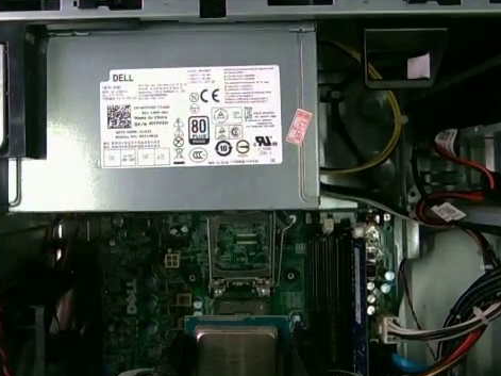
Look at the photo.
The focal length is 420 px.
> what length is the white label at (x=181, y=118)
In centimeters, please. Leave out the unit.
7.8
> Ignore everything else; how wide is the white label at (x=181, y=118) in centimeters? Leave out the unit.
4.3
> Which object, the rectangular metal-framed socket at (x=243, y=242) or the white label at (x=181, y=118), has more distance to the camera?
rectangular metal-framed socket
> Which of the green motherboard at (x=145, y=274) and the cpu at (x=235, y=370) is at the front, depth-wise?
cpu
